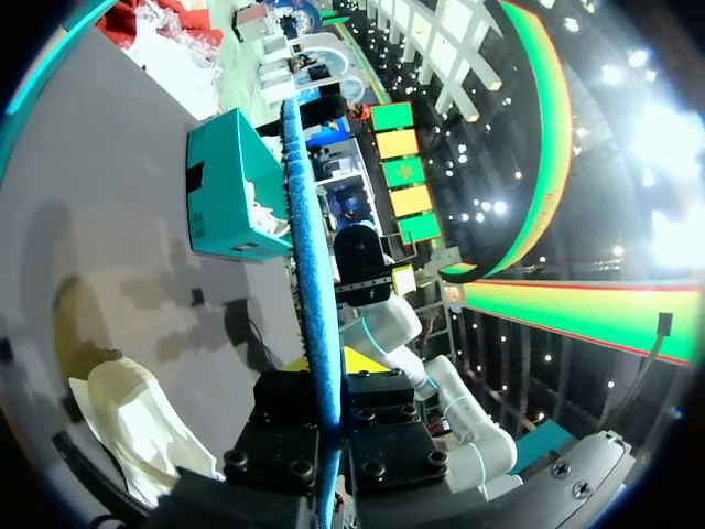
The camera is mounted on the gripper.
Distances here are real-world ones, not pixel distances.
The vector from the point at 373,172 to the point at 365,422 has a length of 24.0 feet.
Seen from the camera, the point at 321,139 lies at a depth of 20.8 feet.
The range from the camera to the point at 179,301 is 1.0 feet.
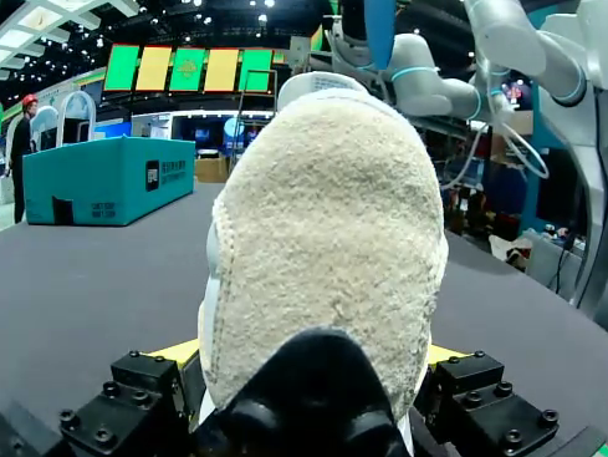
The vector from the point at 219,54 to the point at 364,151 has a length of 21.8 feet.
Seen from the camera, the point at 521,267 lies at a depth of 4.8 feet.
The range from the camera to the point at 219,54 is 16.2 feet.
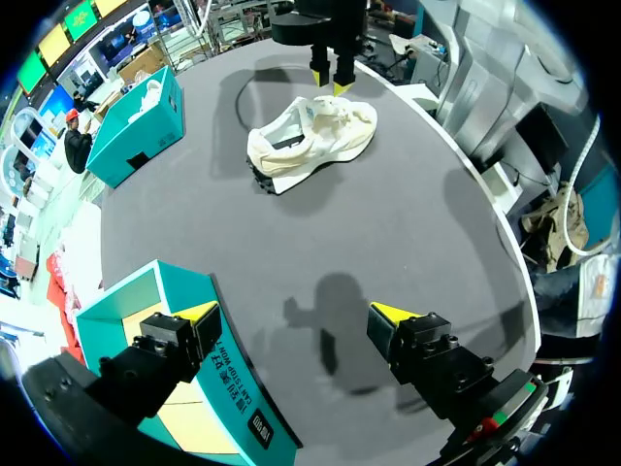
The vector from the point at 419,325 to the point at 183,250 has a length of 1.3 feet.
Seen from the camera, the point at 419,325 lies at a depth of 0.2 feet.
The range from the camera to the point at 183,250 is 1.2 feet.
